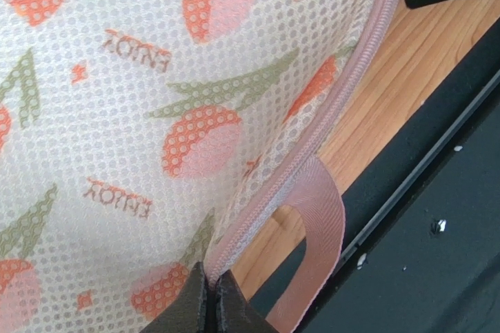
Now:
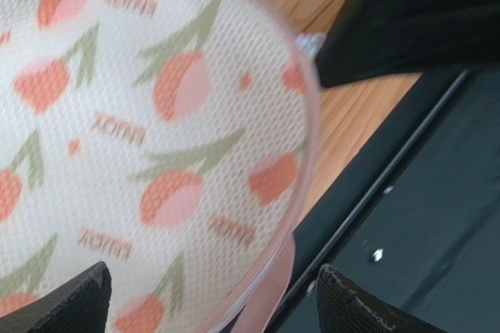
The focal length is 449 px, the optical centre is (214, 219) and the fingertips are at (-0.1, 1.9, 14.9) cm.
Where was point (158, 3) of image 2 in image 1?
out of view
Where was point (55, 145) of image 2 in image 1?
[54, 70]
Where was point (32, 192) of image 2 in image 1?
[24, 129]
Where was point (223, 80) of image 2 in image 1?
out of view
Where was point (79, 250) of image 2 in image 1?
[85, 206]
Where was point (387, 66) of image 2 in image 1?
out of view
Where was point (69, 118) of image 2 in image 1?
[72, 36]
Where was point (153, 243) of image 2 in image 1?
[178, 198]
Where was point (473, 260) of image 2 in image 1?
out of view
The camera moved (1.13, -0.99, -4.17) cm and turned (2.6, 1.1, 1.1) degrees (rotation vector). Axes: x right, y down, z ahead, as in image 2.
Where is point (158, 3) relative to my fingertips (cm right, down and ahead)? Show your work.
Match in image 1: out of view, so can't triangulate
Depth by eye ≈ 18.6 cm
Right of the camera = (x - centre x) · depth / focal length = (158 - 214) · 18.6 / 449 = -2.3 cm
Down from the camera = (y - centre y) · depth / focal length = (3 - 219) · 18.6 / 449 = -8.9 cm
Offset = (right, down, depth) - fingertips = (-2.3, -8.9, 18.6) - (-0.1, 1.9, 14.9) = (-2.2, -10.8, 3.7) cm
Would closing now pinch that exact spot? no
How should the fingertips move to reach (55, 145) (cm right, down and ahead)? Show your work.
Match in image 1: (54, 70)
Lens distortion: small
Corrected for the turn = (54, 70) rotated by (-2.6, -1.1, -1.1) degrees = (44, 94)
Shift in y = 94 - 145 = -51 px
Pixels from centre = 94 - 219 = -125 px
Depth = (focal length · move down - pixels from centre · move ahead) / shift = (449 · (-0.99) - (-125) · (-4.17)) / (-51) = (-444.51 - 521.25) / (-51) = -965.76 / (-51) = 18.9 cm
Right of the camera = (x - centre x) · depth / focal length = (55 - 214) · 18.9 / 449 = -6.7 cm
Down from the camera = (y - centre y) · depth / focal length = (145 - 219) · 18.9 / 449 = -3.1 cm
Offset = (right, down, depth) - fingertips = (-6.7, -3.1, 18.9) - (-0.1, 1.9, 14.9) = (-6.6, -5.0, 4.0) cm
Would closing now pinch that exact spot? no
